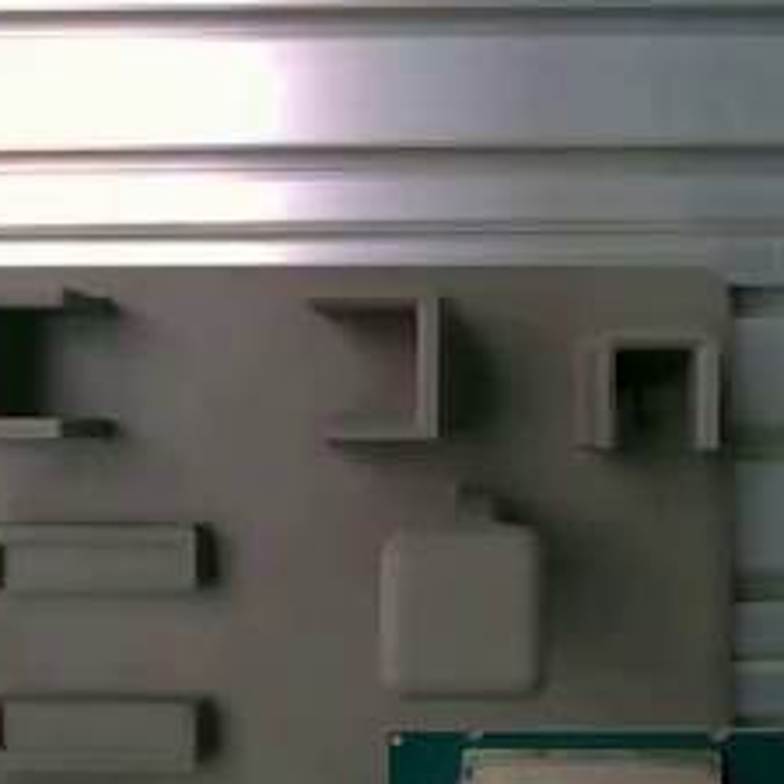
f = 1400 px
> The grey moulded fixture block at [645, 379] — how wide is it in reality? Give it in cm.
My estimate is 3.4 cm.
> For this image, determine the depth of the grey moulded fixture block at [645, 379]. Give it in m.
It's roughly 0.369 m from the lens.
